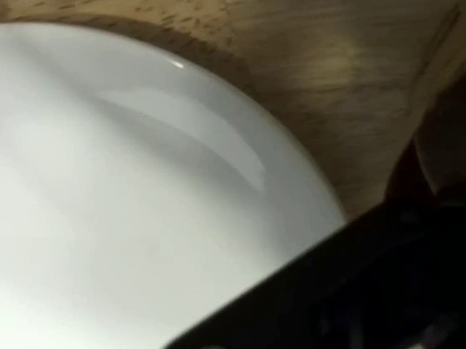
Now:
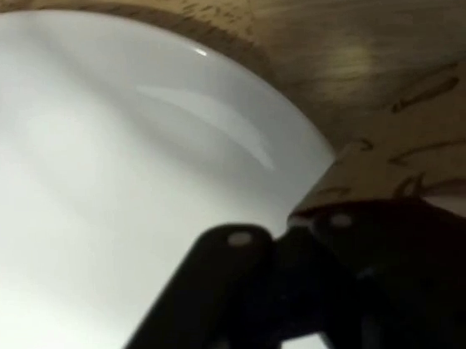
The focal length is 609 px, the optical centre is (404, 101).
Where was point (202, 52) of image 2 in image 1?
[179, 64]
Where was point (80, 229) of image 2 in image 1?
[61, 239]
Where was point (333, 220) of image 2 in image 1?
on the gripper
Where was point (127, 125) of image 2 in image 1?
[107, 136]
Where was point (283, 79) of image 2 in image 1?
[264, 90]
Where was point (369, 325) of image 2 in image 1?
on the gripper
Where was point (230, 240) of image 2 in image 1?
on the gripper
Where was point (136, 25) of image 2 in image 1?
[115, 37]
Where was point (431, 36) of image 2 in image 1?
[412, 48]
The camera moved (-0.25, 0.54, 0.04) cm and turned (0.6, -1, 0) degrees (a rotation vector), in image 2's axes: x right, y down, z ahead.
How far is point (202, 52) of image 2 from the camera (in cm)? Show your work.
Same point in image 1: (179, 64)
Lens distortion: small
With the camera's turn undone = (179, 64) rotated by (-0.6, 1, 0) degrees = (191, 71)
Parallax in y = 71 − 52 = 19 px
Pixels from centre = 71 − 101 = -30 px
Depth = (focal length × move down − pixels from centre × move ahead) / parallax = (609 × 0.54 − (-30) × 0.04) / 19 = (328.86 − (-1.2)) / 19 = 330.06 / 19 = 17.4 cm
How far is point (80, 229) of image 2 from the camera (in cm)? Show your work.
Same point in image 1: (61, 239)
Lens distortion: small
With the camera's turn undone = (61, 239) rotated by (-0.6, 1, 0) degrees = (74, 244)
Parallax in y = 244 − 229 = 15 px
Pixels from centre = 244 − 101 = 143 px
Depth = (focal length × move down − pixels from centre × move ahead) / parallax = (609 × 0.54 − 143 × 0.04) / 15 = (328.86 − 5.72) / 15 = 323.14 / 15 = 21.5 cm
